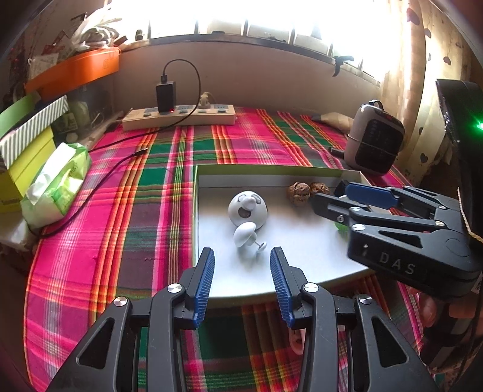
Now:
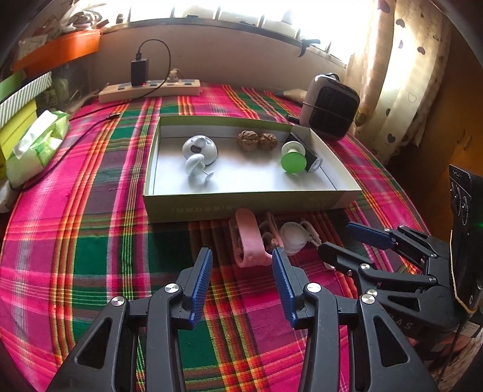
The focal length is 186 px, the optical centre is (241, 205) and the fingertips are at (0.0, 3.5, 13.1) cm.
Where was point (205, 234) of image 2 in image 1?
[259, 319]
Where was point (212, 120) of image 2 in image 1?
[258, 168]
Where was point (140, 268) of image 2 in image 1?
[191, 355]
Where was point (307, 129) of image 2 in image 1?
[357, 173]
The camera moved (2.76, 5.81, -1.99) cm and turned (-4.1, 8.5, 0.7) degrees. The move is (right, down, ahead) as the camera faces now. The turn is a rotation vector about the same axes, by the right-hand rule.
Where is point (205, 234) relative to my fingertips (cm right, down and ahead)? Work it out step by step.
In image 1: (259, 319)
Lens distortion: too large to triangulate
Depth ≈ 15.9 cm
Right of the camera = (x - centre x) × depth / focal length = (205 - 241) × 15.9 / 186 = -3.1 cm
Down from the camera = (y - centre y) × depth / focal length = (234 - 205) × 15.9 / 186 = 2.5 cm
From the fingertips = (right, down, depth) - fingertips = (-3.1, 2.5, 15.9) - (0.0, 3.5, 13.1) = (-3.1, -1.0, 2.8) cm
Between the fingers? no
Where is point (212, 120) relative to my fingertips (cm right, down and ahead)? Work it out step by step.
In image 1: (258, 168)
Lens distortion: too large to triangulate
Depth ≈ 23.5 cm
Right of the camera ≈ -3.9 cm
Down from the camera ≈ -11.7 cm
From the fingertips = (right, down, depth) - fingertips = (-3.9, -11.7, 23.5) - (0.0, 3.5, 13.1) = (-3.9, -15.2, 10.4) cm
Between the fingers? no
